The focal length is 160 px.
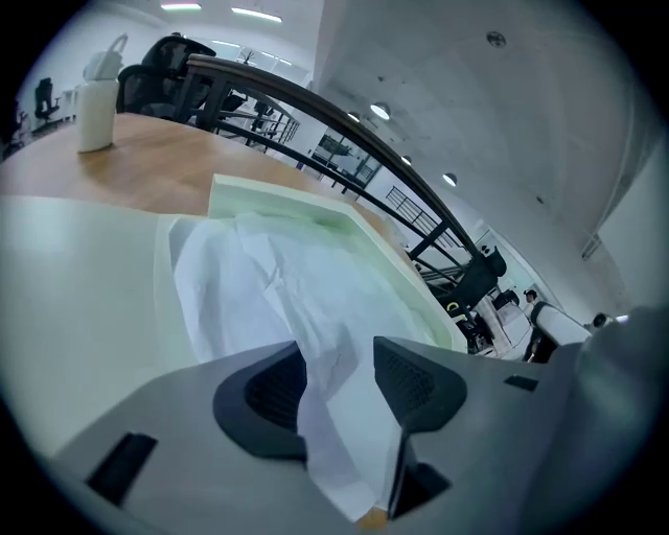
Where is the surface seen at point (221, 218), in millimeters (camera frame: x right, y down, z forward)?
(-129, -52, 151)

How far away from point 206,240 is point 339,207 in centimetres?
18.8

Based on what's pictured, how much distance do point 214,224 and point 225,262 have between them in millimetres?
56

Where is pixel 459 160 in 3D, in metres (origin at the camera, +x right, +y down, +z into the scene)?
(3.703, -3.155, 3.516)

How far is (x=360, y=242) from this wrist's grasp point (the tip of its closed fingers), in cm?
16.2

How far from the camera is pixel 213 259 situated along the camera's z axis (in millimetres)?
117

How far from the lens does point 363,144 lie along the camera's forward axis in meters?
0.550

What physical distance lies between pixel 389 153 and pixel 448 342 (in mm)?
716

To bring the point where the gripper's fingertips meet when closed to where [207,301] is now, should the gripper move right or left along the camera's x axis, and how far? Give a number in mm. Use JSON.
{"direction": "left", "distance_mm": 101}

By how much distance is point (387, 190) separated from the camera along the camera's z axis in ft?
22.817

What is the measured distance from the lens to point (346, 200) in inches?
22.25

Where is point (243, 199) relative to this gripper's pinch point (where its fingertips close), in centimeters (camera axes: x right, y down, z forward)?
(-11.3, -12.8, 4.6)

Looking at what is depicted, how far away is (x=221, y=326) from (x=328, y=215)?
0.196m

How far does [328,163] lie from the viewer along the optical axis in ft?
20.506

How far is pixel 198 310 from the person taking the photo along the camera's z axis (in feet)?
0.286

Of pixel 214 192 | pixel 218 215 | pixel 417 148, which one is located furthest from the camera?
pixel 417 148

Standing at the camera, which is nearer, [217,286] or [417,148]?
[217,286]

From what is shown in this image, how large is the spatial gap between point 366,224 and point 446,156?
19.699ft

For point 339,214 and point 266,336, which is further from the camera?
point 339,214

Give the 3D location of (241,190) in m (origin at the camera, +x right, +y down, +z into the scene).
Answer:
(-0.102, -0.081, 0.147)

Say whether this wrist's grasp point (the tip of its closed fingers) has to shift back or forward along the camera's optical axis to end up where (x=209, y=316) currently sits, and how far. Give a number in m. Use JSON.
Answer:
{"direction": "back", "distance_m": 0.020}

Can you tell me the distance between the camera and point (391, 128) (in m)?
4.340

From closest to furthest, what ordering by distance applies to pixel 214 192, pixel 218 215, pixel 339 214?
1. pixel 214 192
2. pixel 218 215
3. pixel 339 214

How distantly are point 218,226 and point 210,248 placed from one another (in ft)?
0.113

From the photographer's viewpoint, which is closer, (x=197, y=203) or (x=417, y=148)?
(x=197, y=203)

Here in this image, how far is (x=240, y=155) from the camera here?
33.4cm

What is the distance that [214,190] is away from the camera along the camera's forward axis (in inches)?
5.21
